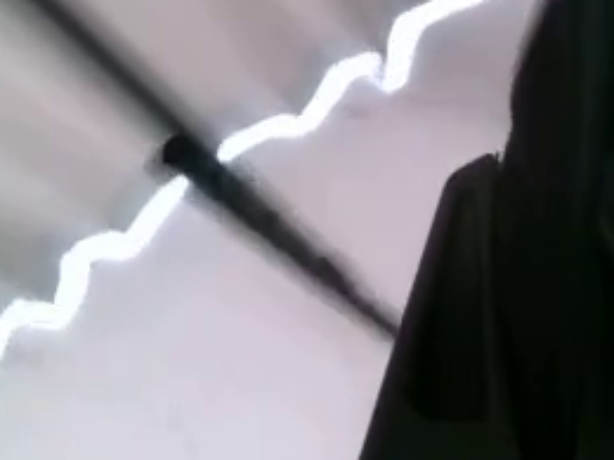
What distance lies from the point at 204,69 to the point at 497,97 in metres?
0.532

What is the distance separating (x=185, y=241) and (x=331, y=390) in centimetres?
43.2

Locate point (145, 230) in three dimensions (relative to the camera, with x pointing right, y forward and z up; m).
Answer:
(-0.299, 1.553, 0.001)

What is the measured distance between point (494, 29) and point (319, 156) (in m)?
0.410

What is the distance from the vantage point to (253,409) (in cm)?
130.2

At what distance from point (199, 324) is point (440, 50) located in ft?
2.204

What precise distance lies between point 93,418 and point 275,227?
969 mm

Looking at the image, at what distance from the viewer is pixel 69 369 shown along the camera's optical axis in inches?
59.09

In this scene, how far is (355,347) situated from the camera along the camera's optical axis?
1.265m

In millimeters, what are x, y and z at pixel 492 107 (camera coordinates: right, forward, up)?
(333, 1343, 220)

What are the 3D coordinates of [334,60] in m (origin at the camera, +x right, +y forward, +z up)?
(0.059, 1.545, 0.340)

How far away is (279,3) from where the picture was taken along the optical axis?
140.1cm

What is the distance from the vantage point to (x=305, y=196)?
1438mm

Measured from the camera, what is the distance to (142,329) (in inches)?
57.75

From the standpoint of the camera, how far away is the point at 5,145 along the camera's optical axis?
1.373 m

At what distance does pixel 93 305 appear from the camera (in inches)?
60.41

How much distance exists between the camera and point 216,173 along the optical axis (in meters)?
0.526

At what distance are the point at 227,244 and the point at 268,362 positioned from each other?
9.78 inches
